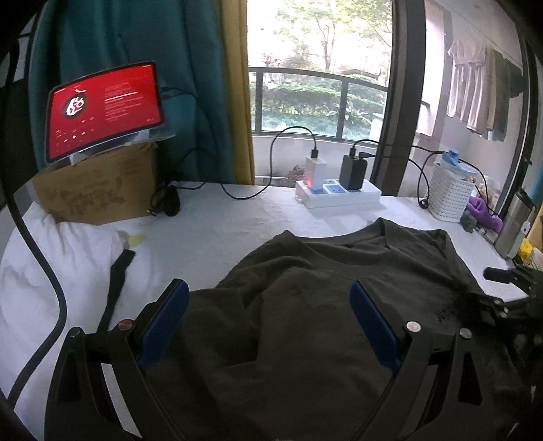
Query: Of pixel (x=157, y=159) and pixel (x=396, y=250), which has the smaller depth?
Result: Pixel (x=396, y=250).
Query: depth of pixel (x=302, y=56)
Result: 1398 mm.
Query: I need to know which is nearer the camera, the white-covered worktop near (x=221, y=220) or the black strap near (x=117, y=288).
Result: The black strap.
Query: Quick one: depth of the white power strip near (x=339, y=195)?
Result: 395 mm.
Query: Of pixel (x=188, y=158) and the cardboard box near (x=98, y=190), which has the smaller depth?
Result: The cardboard box near (x=98, y=190).
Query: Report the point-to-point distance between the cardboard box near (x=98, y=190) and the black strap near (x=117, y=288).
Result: 182 mm.
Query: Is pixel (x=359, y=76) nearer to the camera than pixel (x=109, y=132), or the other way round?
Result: Pixel (x=109, y=132).
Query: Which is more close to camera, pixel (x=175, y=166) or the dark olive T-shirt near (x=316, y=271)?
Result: The dark olive T-shirt near (x=316, y=271).
